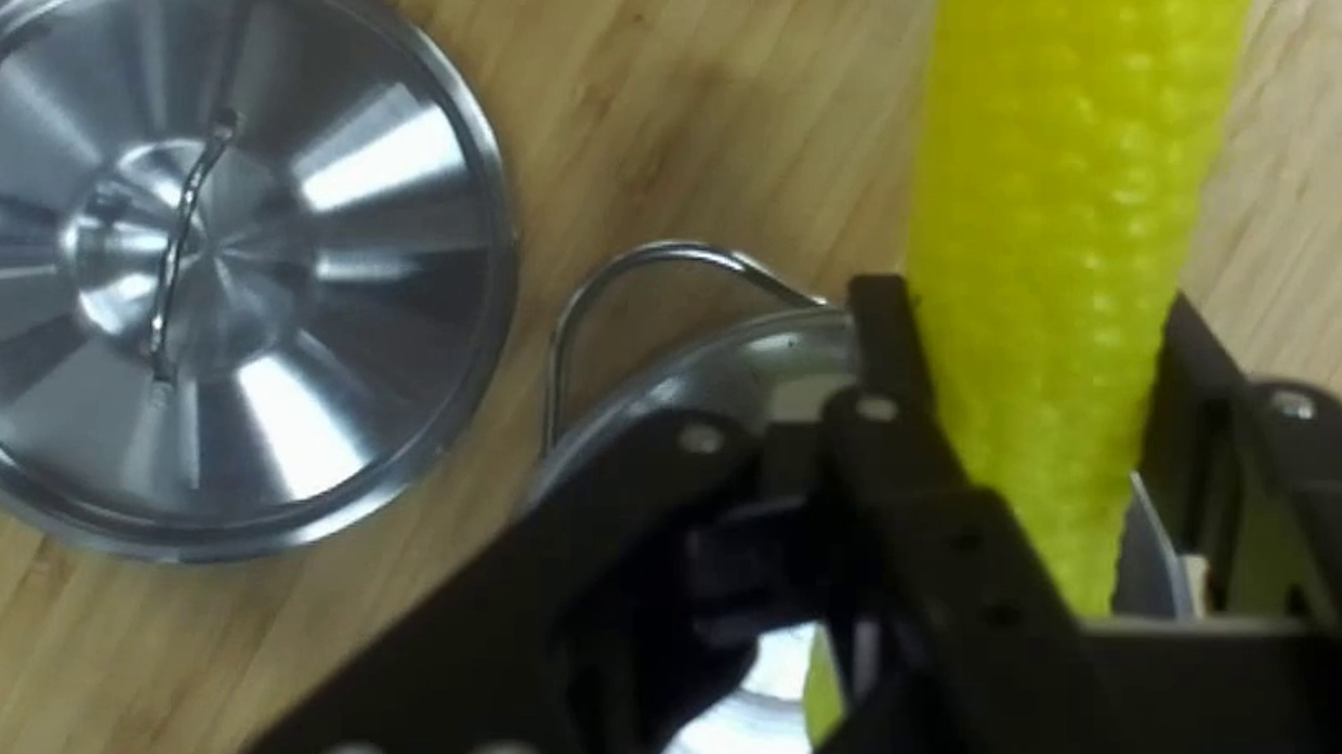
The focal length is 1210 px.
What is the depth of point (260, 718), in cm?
24.7
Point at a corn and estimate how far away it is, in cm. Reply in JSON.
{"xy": [1092, 23], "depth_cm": 12.9}
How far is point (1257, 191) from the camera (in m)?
0.257
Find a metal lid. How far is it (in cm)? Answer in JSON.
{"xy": [193, 267], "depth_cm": 23.6}
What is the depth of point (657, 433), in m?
0.119
